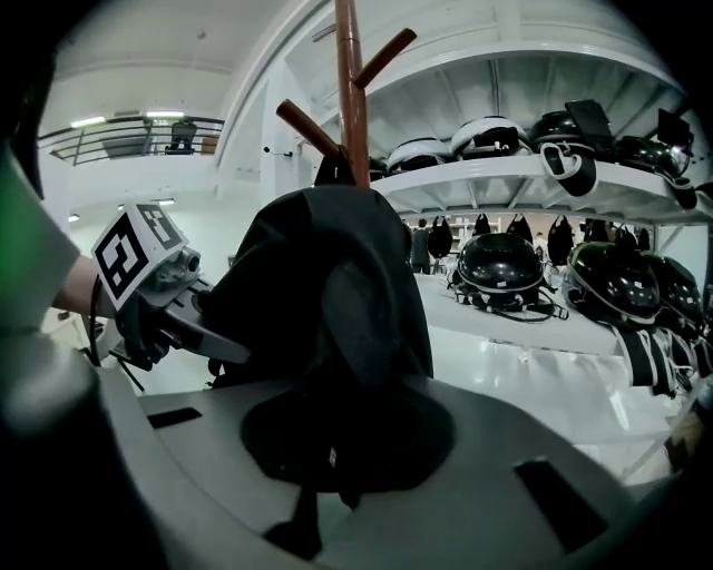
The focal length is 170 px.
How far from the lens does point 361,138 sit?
158 millimetres

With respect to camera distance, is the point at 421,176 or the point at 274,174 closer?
the point at 421,176

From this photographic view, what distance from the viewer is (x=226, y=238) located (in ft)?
11.209

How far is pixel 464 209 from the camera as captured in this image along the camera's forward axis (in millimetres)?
830

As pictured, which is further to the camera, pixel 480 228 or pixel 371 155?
pixel 371 155

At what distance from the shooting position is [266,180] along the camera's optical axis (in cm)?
84.7

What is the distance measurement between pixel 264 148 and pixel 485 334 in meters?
1.211

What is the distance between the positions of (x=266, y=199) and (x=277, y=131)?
421 millimetres

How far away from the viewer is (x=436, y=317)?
49.8 centimetres

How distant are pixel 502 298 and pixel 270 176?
120.6 centimetres

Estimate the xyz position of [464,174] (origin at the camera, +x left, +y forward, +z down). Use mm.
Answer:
(-283, 354, -281)

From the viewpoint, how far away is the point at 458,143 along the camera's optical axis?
40.1cm

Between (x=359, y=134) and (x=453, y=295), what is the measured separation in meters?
0.618

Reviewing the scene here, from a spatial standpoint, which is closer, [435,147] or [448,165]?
[448,165]

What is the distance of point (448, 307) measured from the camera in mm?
517

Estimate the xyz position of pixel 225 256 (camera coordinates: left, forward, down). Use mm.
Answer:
(3162, 3454, -589)

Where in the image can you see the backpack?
(324,300)

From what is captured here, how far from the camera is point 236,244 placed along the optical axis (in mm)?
3602
